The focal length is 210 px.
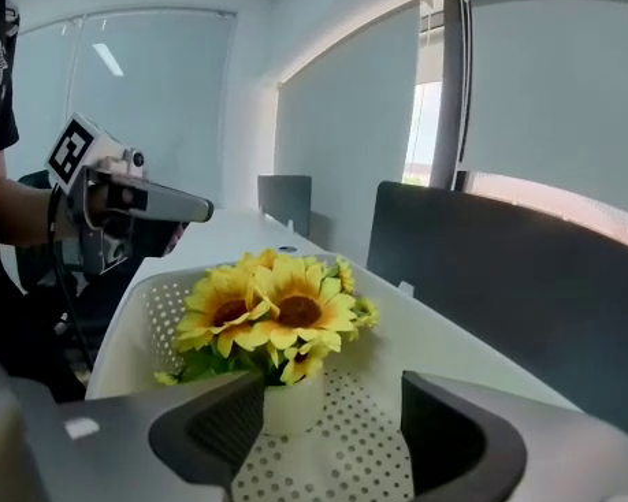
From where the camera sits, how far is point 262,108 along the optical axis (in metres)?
1.454

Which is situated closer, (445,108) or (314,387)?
(314,387)

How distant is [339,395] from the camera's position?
0.209 metres

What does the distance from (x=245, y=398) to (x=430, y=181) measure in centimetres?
73.4

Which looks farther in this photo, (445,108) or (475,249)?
(445,108)

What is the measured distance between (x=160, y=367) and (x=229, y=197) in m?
1.588

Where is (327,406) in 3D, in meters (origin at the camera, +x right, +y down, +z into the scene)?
(0.012, 0.173, 0.194)

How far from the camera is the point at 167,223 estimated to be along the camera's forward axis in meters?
0.180

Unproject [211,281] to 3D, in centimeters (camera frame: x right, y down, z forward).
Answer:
(-8.7, 2.4, 16.6)

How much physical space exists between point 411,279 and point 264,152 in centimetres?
156.0

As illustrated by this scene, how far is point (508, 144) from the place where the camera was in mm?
360

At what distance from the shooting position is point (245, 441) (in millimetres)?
61

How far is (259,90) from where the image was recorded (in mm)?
1398

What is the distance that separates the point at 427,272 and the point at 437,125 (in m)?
0.523

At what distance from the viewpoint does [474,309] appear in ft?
0.890

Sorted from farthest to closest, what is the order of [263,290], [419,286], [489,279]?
[419,286] > [489,279] > [263,290]

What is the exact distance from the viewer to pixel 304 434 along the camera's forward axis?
0.163 meters

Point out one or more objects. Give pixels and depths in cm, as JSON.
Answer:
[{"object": "sunflowers", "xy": [268, 311], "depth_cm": 13.4}]
